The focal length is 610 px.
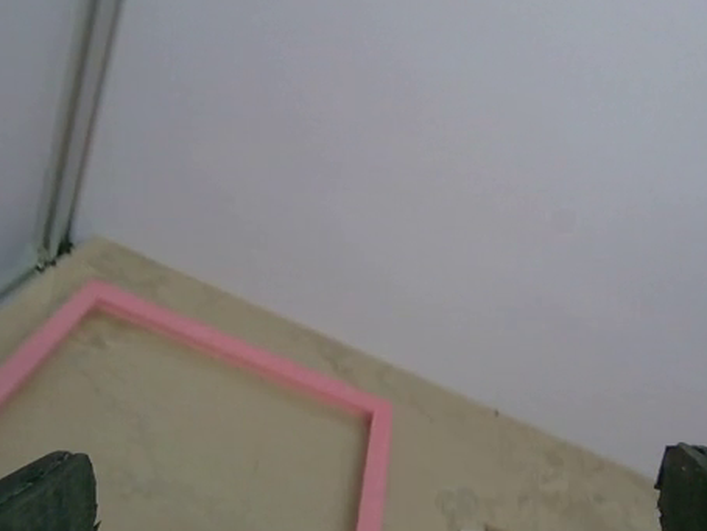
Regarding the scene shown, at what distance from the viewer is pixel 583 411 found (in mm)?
723

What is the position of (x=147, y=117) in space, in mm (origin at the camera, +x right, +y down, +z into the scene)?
(-213, -153, 633)

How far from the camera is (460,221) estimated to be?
63.5cm

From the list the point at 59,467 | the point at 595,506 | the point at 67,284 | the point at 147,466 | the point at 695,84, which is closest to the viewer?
the point at 59,467

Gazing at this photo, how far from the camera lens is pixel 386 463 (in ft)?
1.863

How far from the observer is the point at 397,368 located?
73.0 centimetres

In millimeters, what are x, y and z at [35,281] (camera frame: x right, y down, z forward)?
(-315, 15, 607)

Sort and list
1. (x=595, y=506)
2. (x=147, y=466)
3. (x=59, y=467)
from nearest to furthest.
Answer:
(x=59, y=467) → (x=147, y=466) → (x=595, y=506)

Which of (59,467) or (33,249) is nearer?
(59,467)

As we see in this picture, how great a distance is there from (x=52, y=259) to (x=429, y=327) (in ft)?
1.414

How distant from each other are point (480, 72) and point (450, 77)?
28mm

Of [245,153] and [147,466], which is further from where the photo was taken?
[245,153]

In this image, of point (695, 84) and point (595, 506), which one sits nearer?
point (695, 84)

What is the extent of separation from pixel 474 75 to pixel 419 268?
211mm

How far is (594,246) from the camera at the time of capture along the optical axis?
626mm

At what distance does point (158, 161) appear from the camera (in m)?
0.653

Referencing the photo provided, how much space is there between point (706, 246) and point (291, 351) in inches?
17.68

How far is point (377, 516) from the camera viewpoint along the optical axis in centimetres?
51.4

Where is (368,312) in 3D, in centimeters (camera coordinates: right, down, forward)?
(1.7, 5.4, 70.3)

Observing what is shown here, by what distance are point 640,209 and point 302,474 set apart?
41.6cm

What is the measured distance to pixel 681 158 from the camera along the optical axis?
0.571 meters

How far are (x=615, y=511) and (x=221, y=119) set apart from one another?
608 mm

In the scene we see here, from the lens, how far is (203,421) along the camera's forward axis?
0.547 m
